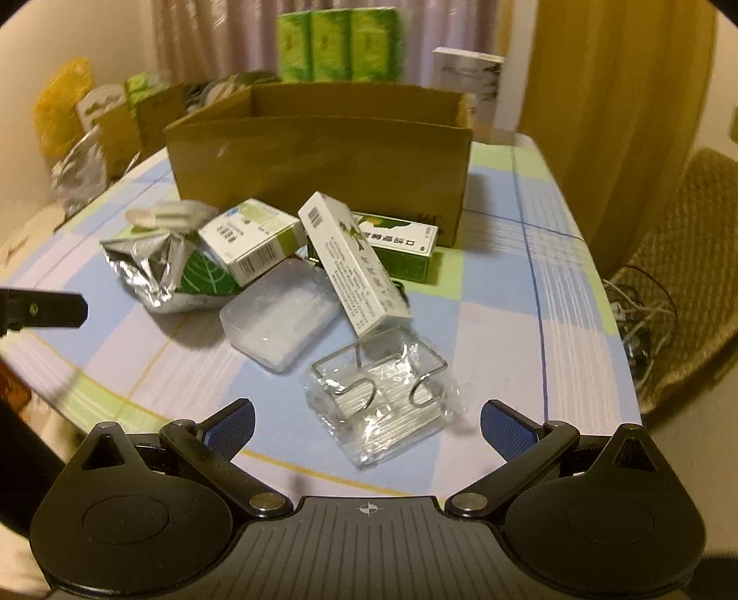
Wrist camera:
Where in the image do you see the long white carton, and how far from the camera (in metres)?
column 353, row 263, 0.24 m
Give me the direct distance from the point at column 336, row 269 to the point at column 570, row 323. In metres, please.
Estimated: 0.21 m.
